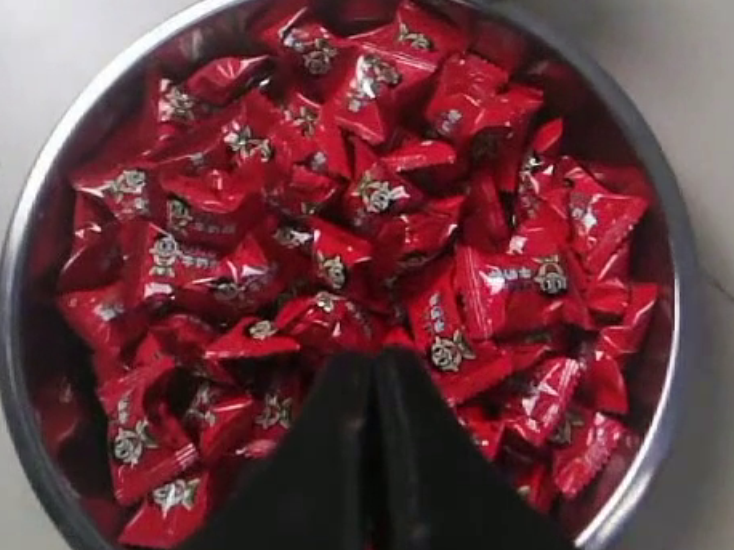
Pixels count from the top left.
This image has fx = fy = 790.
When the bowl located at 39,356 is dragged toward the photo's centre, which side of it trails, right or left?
left
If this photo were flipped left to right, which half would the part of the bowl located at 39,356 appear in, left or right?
right
